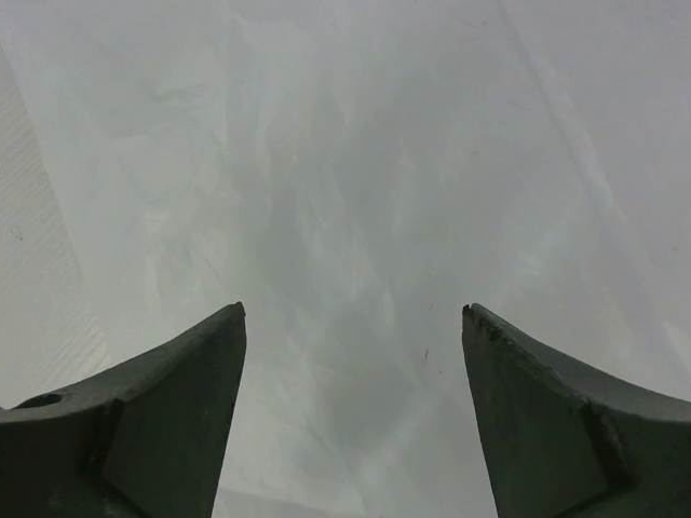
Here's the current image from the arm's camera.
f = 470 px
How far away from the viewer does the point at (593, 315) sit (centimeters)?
around 23.3 centimeters

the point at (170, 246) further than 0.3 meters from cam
no

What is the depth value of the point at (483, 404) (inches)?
around 4.9 inches

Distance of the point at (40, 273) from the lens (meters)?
around 0.231 meters

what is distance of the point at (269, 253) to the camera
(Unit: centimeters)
around 23.4 centimeters

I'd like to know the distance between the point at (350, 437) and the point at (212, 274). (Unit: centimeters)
around 10.4 centimeters

